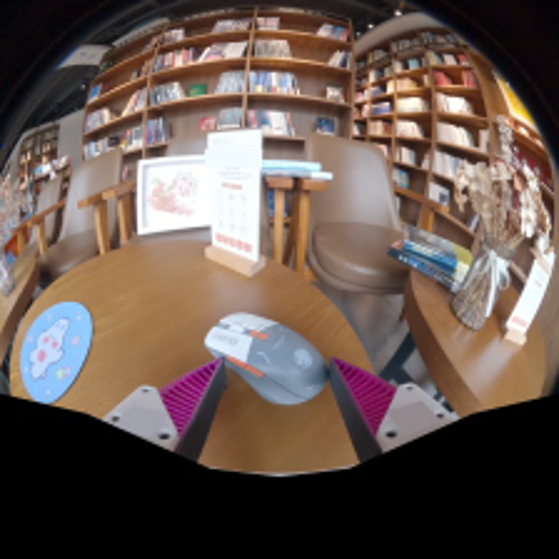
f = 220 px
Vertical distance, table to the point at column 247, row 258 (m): 0.017
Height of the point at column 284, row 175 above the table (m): 0.108
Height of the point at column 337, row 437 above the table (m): 0.000
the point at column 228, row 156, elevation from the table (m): 0.175
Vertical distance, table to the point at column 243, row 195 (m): 0.118
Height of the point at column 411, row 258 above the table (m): 0.021
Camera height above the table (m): 0.188
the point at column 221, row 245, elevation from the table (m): 0.023
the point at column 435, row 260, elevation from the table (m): 0.030
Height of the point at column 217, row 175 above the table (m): 0.144
